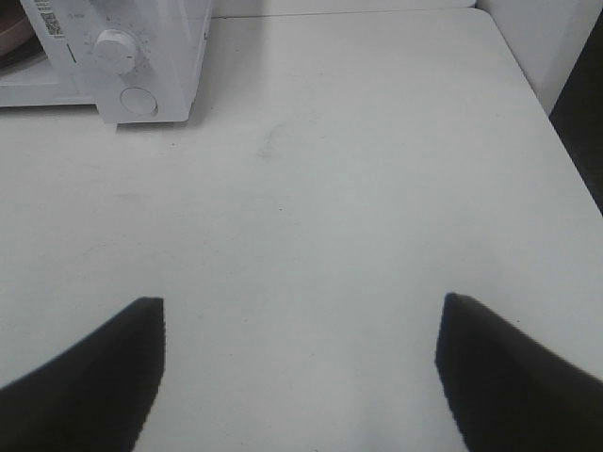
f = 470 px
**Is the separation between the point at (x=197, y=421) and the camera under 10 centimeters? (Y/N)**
N

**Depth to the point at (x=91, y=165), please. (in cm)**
about 50.3 centimeters

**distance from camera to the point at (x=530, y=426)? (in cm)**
about 7.9 centimeters

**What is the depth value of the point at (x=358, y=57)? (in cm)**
about 61.4 centimeters

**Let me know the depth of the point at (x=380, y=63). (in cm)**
about 60.4 centimeters

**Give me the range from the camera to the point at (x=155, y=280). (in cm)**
about 40.8 centimeters

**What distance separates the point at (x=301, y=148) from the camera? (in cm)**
about 50.7 centimeters

